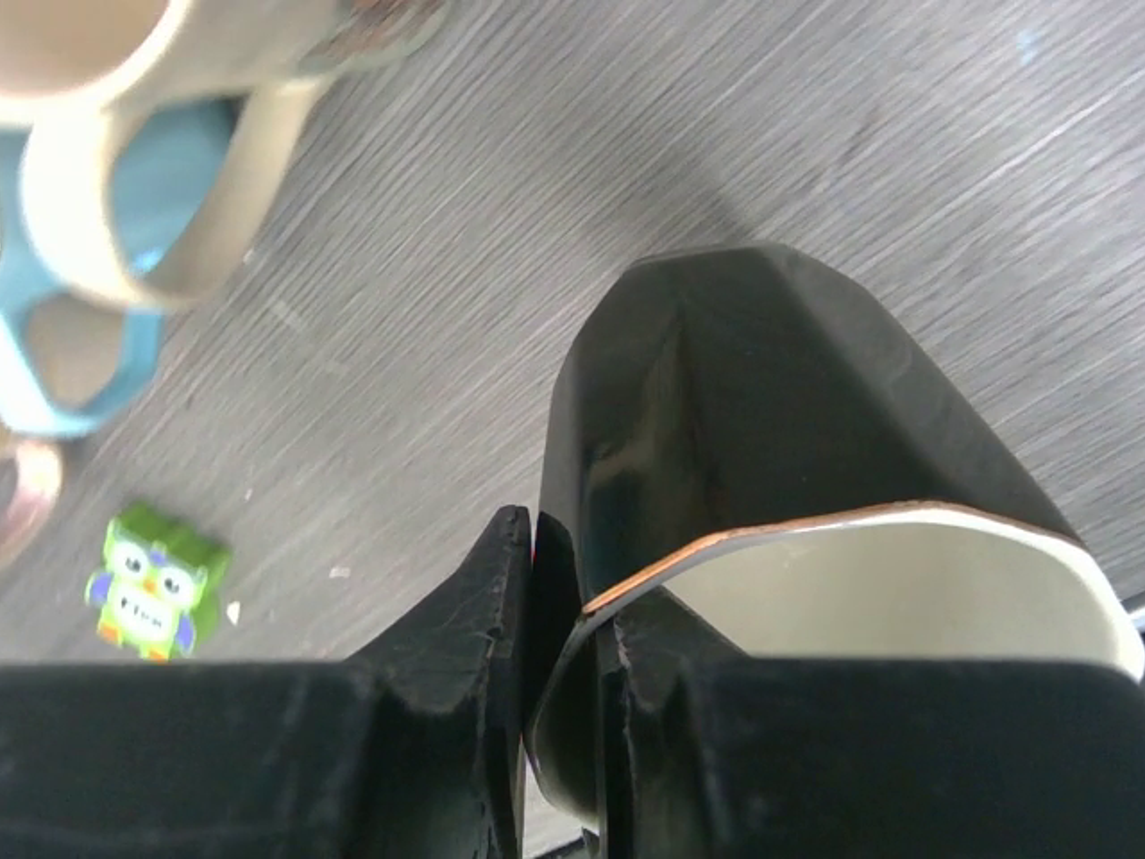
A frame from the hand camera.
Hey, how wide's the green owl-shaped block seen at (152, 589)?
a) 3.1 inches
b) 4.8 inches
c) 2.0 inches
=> c
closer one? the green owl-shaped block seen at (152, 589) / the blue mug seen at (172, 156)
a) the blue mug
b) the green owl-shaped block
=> a
